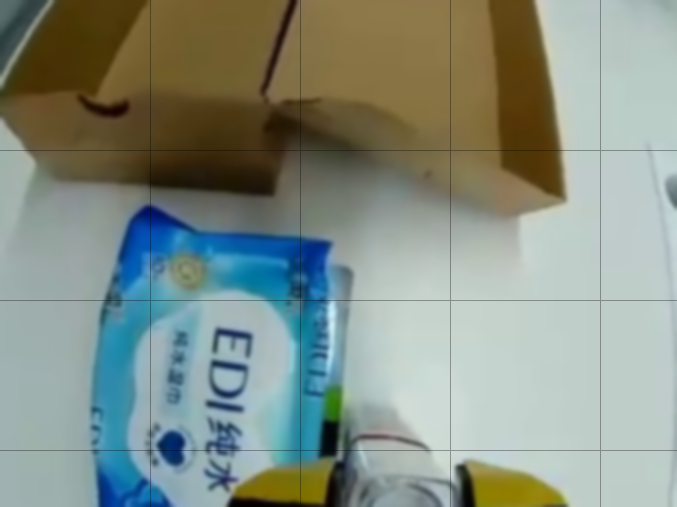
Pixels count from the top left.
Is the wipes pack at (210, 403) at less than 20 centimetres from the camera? yes
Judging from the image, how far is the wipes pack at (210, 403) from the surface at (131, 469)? 5.4 centimetres
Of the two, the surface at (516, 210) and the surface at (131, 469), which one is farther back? the surface at (516, 210)
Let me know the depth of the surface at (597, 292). 23.8 centimetres
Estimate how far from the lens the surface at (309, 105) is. 14.0 centimetres
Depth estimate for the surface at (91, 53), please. 23.5 centimetres
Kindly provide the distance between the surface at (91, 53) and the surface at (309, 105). 20.9 centimetres
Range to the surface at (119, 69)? 26.4 centimetres
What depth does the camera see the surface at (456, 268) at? 23.7 centimetres
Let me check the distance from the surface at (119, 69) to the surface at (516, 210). 29.0 centimetres
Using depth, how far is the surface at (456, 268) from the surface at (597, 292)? 10.0 centimetres
